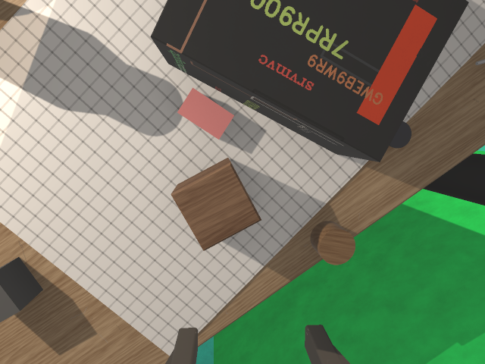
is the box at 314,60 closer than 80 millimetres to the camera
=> no
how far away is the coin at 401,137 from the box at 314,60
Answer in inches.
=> Looks like 5.2 inches.
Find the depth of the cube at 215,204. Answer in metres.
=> I'd estimate 0.228 metres.
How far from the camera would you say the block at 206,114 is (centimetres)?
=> Somewhere near 24.8 centimetres.
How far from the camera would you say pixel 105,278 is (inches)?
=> It's roughly 10.9 inches from the lens.
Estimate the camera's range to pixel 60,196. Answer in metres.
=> It's roughly 0.264 metres from the lens.
